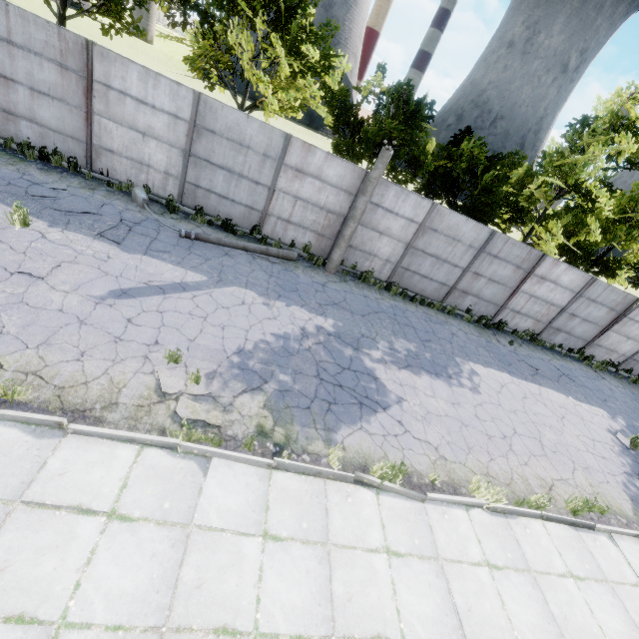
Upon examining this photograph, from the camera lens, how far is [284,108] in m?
14.9

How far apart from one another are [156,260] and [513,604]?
10354mm

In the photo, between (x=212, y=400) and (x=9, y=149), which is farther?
(x=9, y=149)

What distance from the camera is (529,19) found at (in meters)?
63.5

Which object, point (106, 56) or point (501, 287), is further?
point (501, 287)

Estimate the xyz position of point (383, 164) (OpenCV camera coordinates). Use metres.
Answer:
(2.08, -5.02, 10.33)

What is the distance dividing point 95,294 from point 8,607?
5.26 meters

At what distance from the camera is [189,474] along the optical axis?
474cm

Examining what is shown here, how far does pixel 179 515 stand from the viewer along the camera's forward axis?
169 inches

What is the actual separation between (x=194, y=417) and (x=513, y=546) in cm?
636

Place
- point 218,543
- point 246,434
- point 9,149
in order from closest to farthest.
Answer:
1. point 218,543
2. point 246,434
3. point 9,149

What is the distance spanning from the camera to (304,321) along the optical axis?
912 cm

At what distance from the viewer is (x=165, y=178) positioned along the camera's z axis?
11352 mm

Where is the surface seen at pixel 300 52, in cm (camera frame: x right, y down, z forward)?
(-83, -1134, 1356)

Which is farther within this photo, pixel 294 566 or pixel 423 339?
pixel 423 339

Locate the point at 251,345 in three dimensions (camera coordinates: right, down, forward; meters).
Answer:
(-1.60, 0.62, 7.46)

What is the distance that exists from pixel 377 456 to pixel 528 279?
12.3 meters

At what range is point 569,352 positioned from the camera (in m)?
16.6

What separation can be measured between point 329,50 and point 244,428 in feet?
61.4

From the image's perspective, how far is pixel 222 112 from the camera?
405 inches

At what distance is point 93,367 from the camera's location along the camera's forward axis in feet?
17.9

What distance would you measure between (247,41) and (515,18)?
84756mm

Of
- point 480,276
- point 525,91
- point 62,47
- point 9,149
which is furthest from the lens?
point 525,91
